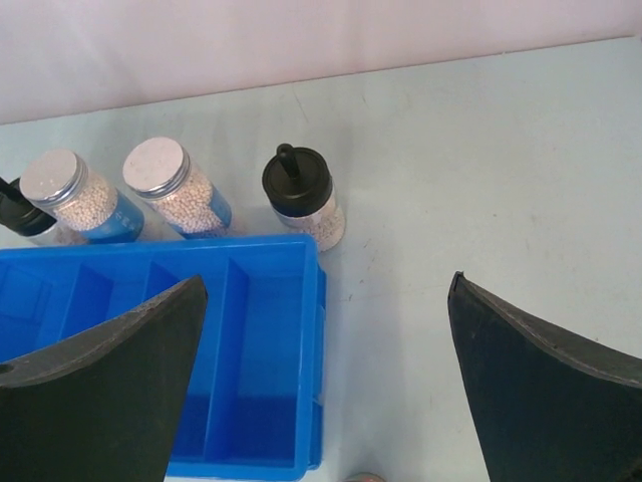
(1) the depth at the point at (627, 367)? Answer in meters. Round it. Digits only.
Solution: 0.08
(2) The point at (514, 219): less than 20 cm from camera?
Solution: No.
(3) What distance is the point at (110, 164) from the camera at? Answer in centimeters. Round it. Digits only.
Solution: 58
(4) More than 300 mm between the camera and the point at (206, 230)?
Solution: Yes.
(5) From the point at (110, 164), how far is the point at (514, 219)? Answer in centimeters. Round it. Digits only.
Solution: 51
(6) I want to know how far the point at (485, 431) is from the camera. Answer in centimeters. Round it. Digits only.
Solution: 11
